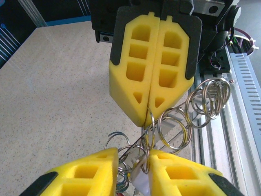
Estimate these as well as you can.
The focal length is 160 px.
Would moving the gripper 10 centimetres in its pointing direction leave it still before the metal rail at (240, 102)? yes
L/R offset to the metal rail at (240, 102) from the tips in centimeters? right by 23 centimetres
